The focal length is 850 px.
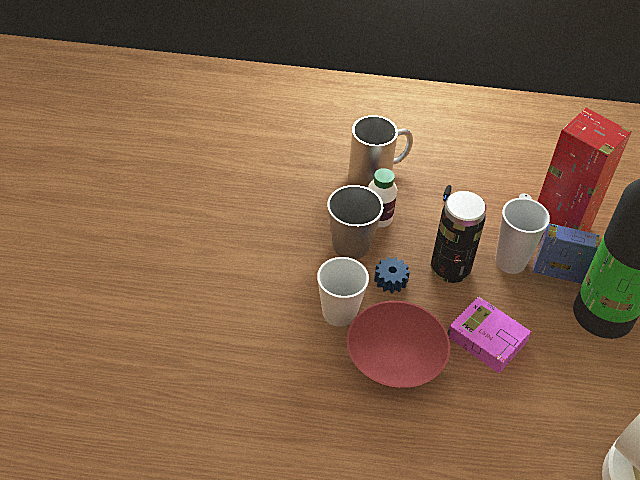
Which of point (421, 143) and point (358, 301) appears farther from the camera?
point (421, 143)

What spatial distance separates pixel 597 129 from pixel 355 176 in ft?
1.23

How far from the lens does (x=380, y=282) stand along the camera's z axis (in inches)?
48.89

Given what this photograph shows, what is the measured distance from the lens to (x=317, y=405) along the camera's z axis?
44.10 inches

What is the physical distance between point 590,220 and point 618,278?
0.675 ft

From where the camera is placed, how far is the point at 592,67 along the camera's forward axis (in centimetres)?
161.0

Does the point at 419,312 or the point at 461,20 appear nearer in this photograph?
the point at 419,312

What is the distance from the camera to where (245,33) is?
165.0cm

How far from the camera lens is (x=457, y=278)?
124.7cm

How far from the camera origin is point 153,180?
4.509 feet

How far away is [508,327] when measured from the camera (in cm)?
117.9

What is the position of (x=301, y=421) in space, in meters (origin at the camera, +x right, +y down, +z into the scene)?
(-0.024, 0.235, 1.104)

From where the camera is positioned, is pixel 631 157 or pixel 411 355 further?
pixel 631 157

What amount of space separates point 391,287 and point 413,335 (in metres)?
0.08

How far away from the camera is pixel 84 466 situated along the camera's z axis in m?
1.05

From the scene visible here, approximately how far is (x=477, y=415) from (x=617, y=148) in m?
0.41

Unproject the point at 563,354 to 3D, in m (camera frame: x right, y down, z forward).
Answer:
(0.339, 0.159, 1.187)

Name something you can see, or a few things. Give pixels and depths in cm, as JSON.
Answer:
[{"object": "cup", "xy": [354, 212], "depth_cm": 129.0}, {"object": "jar", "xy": [458, 236], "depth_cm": 117.7}]
